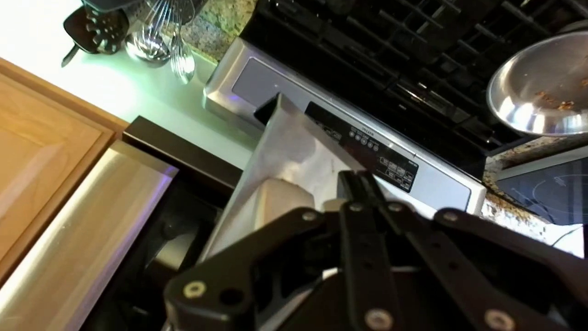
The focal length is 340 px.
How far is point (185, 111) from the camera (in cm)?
80.9
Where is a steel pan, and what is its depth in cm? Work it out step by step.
Pixel: (533, 98)
Endpoints: (537, 42), (537, 134)
Size in pixels = 134 - 42 = 92 px
True size ≈ 19.1 cm
Depth = focal length · true size / size in pixels = 340 · 19.1 / 92 = 70.6 cm
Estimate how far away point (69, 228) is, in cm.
32.4
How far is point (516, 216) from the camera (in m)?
1.131
